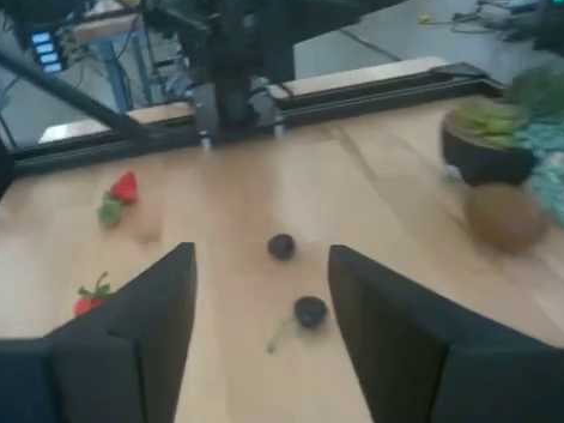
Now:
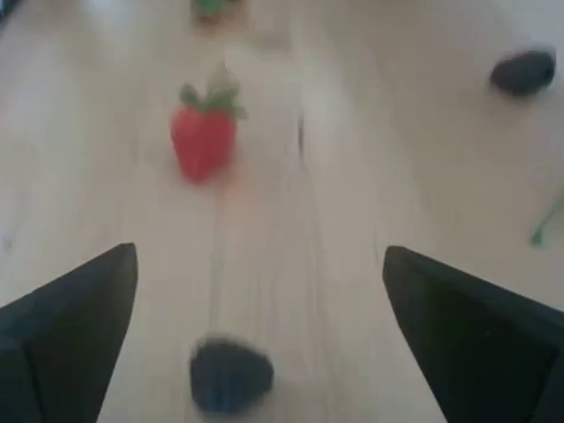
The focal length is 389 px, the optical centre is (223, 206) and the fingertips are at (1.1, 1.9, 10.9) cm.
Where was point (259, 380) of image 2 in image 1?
out of view
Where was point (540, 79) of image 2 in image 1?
[285, 252]
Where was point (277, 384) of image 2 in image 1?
out of view
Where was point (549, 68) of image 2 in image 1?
[290, 244]
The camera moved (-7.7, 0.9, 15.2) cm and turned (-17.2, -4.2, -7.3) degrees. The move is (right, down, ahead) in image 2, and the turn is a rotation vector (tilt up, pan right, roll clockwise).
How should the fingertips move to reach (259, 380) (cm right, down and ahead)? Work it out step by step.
Match in image 1: out of view, so can't triangulate
Estimated depth ≈ 12.6 cm
Right of the camera = (x − centre x) × depth ÷ focal length = (259 − 223) × 12.6 ÷ 389 = 1.2 cm
Down from the camera = (y − centre y) × depth ÷ focal length = (380 − 206) × 12.6 ÷ 389 = 5.6 cm
Offset = (right, down, depth) − fingertips = (1.2, 5.6, 12.6) − (1.1, 1.9, 10.9) = (0.1, 3.7, 1.7) cm
Between the fingers? no
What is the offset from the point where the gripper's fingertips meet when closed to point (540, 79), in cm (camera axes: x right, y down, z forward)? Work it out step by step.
Match in image 1: (285, 252)
Lens distortion: small
Without the rotation = (285, 252) rotated by (17.2, 4.2, 7.3) degrees = (316, 144)
Parallax in x = 316 − 540 = -224 px
Pixels from centre = 316 − 223 = 93 px
Depth = (focal length × move right − pixels from centre × move ahead) ÷ parallax = (389 × (-7.7) − 93 × 15.2) ÷ (-224) = (-2995.3 − 1413.6) ÷ (-224) = -4408.9 ÷ (-224) = 19.7 cm
Right of the camera ≈ 16.3 cm
Down from the camera ≈ -6.5 cm
Offset = (right, down, depth) − fingertips = (16.3, -6.5, 19.7) − (1.1, 1.9, 10.9) = (15.2, -8.4, 8.8) cm
Between the fingers? no
